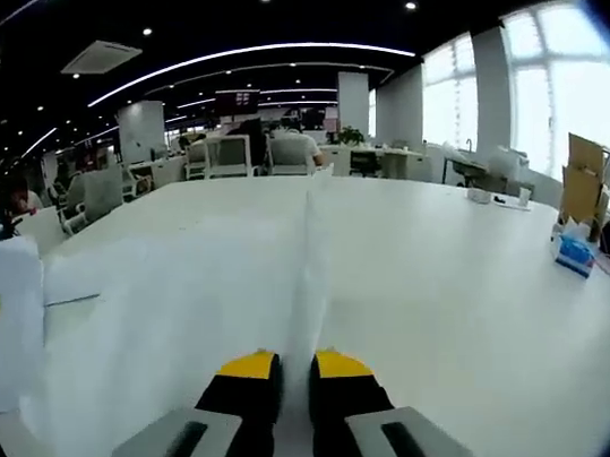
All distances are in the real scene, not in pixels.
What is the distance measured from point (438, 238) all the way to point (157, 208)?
78.1 cm

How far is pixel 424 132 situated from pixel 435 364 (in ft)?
15.031

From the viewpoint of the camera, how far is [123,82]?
9.894 feet

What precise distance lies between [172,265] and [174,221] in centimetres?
27.6

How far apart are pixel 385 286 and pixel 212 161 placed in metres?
2.376

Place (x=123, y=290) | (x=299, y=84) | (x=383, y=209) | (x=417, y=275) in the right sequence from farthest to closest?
1. (x=299, y=84)
2. (x=383, y=209)
3. (x=417, y=275)
4. (x=123, y=290)

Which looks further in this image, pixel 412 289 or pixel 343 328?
pixel 412 289

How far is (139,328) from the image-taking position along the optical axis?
18.2 cm

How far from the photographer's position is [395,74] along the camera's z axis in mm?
4645

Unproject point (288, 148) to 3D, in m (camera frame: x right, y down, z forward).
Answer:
(-0.170, -0.834, 2.381)

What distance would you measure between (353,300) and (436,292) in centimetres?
11.8

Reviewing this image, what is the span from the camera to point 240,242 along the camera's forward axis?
0.408 metres

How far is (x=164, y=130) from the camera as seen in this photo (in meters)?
5.745

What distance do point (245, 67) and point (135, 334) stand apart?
226.71 inches

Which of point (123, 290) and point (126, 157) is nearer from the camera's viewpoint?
point (123, 290)

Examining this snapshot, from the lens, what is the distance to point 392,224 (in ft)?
1.631

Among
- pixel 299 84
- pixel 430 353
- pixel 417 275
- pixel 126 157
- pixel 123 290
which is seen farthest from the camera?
pixel 299 84

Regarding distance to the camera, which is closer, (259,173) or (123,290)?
(123,290)

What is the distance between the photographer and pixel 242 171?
2218mm

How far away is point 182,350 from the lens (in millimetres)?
167

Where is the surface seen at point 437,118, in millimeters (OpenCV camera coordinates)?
(2224, -1885, 3243)

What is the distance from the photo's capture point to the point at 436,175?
2.949 meters

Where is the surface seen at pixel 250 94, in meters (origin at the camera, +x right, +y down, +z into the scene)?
(-0.671, -1.742, 2.663)
